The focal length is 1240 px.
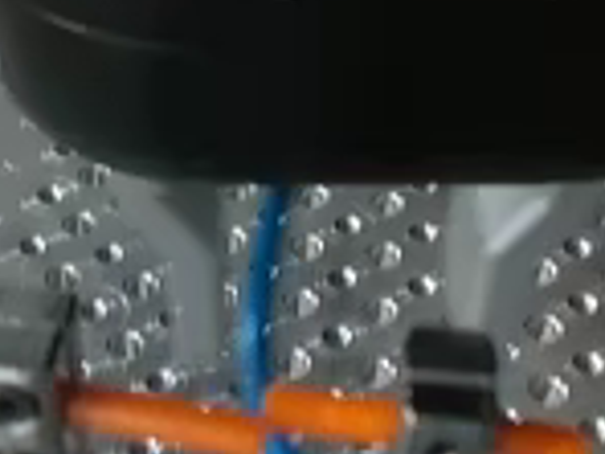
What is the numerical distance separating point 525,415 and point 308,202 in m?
0.085

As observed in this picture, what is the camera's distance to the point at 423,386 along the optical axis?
0.077 meters

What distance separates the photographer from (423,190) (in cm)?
34.3

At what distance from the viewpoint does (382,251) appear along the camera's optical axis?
326mm

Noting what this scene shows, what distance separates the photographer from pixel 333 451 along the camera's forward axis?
0.908 feet

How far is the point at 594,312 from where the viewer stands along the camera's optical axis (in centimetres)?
31.3

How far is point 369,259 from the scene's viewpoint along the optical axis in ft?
1.057

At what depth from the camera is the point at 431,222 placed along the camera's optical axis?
0.335 meters

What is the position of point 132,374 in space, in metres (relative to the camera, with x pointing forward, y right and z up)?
(0.290, -0.040, -0.035)

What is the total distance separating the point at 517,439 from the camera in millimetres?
80

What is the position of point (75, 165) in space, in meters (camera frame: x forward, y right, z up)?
(0.343, -0.063, 0.017)

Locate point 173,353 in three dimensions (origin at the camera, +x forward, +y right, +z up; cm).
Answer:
(29.6, -3.1, -3.0)

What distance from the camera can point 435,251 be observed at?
32.6 cm
